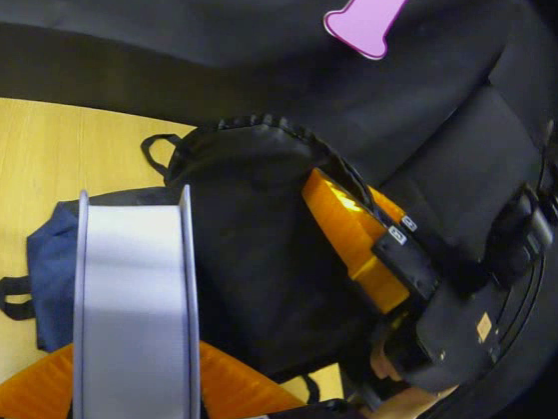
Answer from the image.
front-most of the surface at (358, 18), the surface at (89, 22): surface at (89, 22)
closest between the surface at (67, 36) and the surface at (99, 354): surface at (99, 354)
d(the surface at (99, 354), the surface at (89, 22)) (centimeters): 49
the surface at (148, 75) distance from lens (centimeters): 46
the surface at (386, 118) observed depth (centimeters): 69
